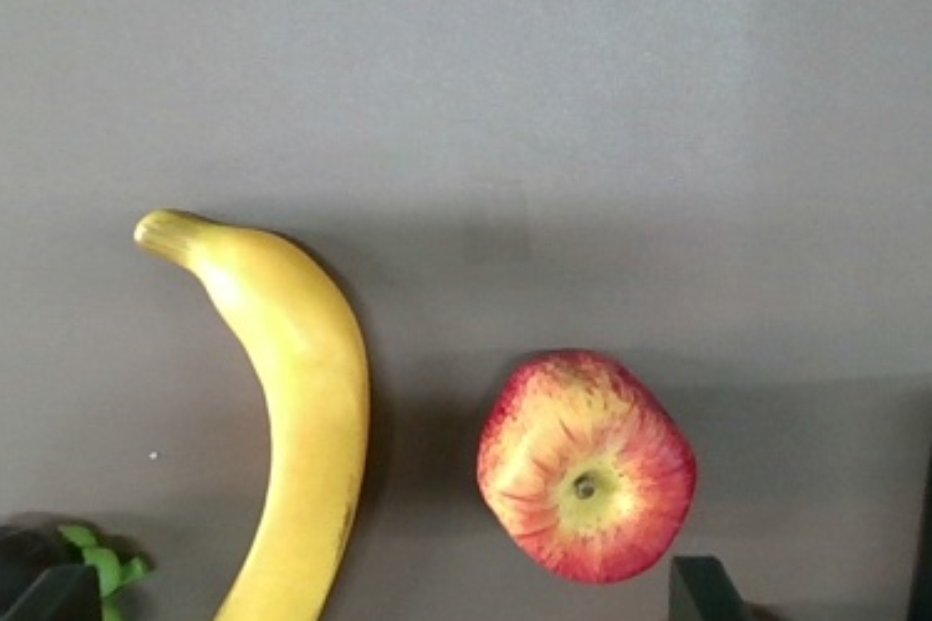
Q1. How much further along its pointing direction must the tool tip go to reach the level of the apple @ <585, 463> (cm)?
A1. Approx. 13.5 centimeters

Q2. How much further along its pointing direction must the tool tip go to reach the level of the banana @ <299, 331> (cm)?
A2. Approx. 16.4 centimeters

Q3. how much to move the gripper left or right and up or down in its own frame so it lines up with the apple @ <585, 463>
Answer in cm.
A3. Right by 5.2 centimeters, down by 2.6 centimeters

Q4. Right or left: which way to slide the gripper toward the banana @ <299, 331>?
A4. Left

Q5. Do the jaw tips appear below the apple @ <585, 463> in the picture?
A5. Yes

